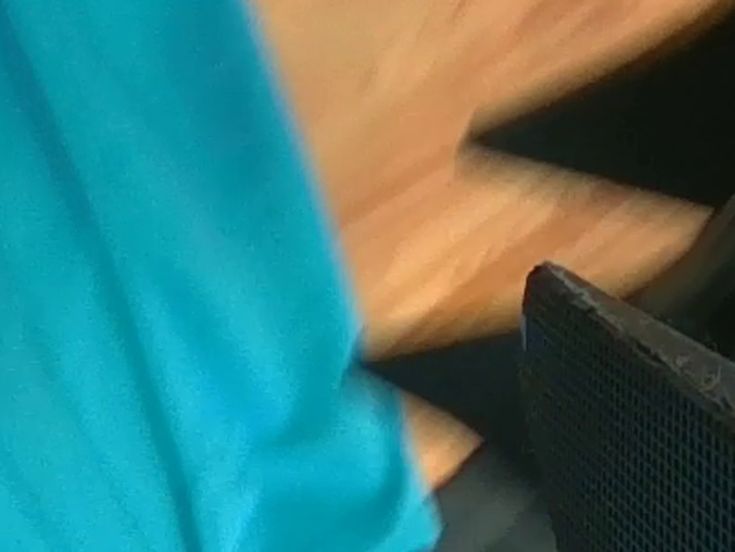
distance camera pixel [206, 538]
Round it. 41cm
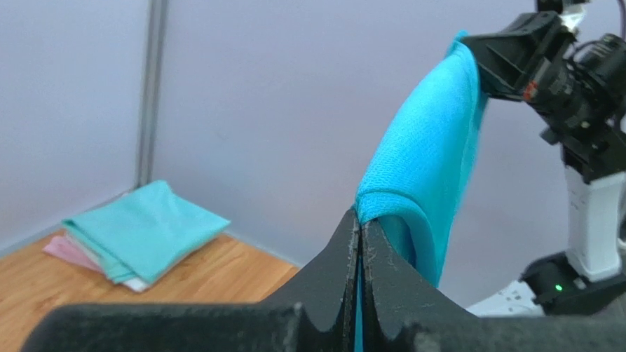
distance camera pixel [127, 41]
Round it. 98cm
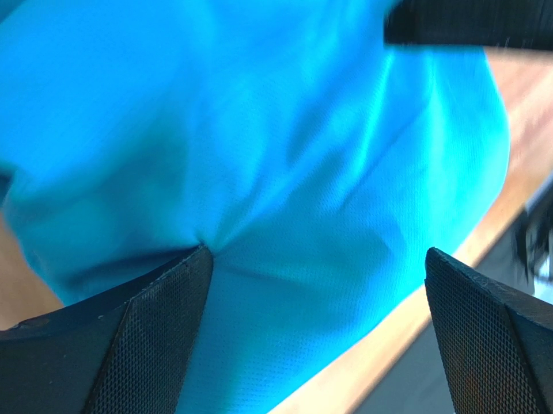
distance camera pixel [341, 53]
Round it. 17cm
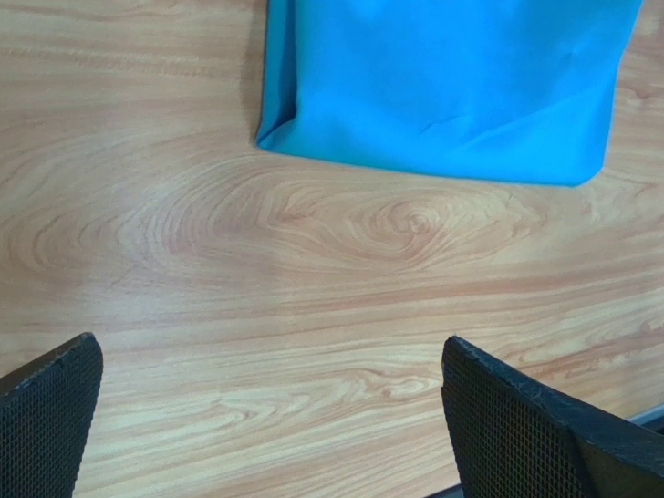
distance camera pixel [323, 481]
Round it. 30cm
